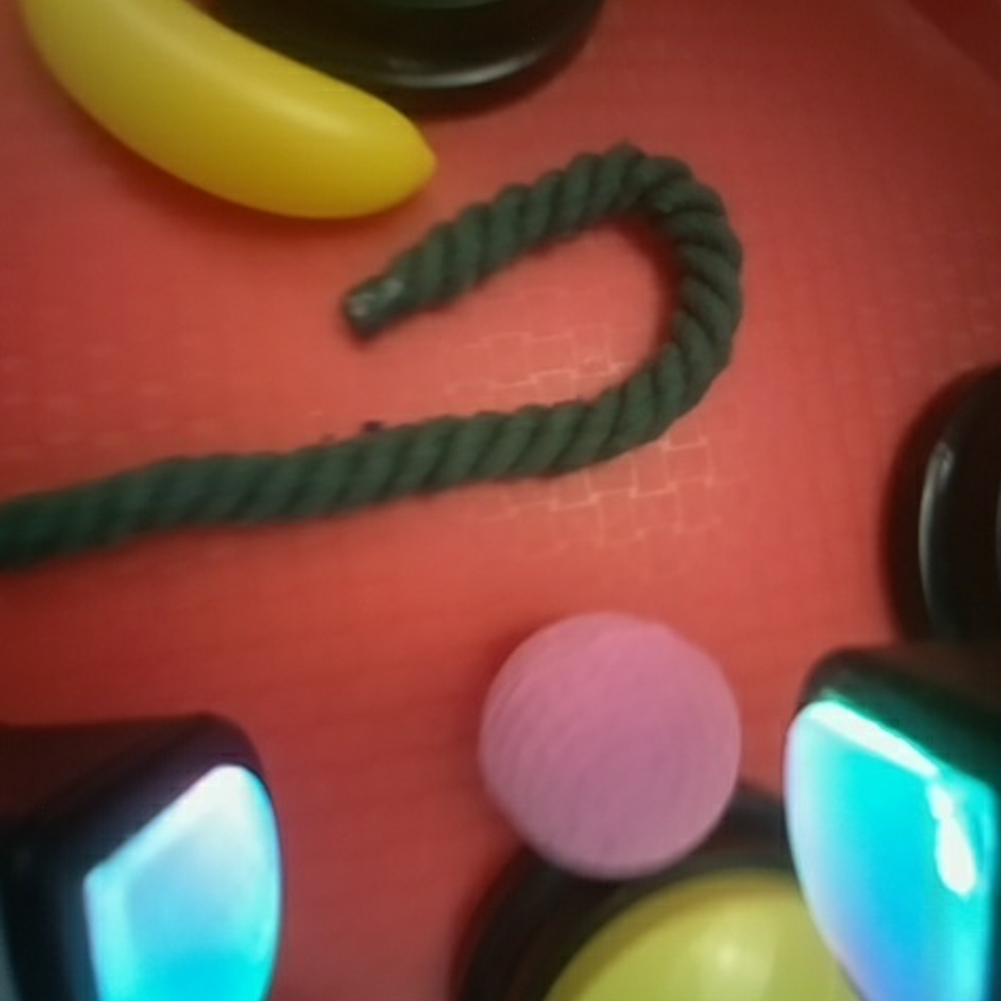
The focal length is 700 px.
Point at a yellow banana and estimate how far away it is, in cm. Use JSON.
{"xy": [234, 117], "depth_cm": 10.7}
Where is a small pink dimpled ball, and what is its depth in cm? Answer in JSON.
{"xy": [611, 730], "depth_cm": 10.4}
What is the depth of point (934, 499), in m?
0.139
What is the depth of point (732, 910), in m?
0.106
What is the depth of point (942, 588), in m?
0.139
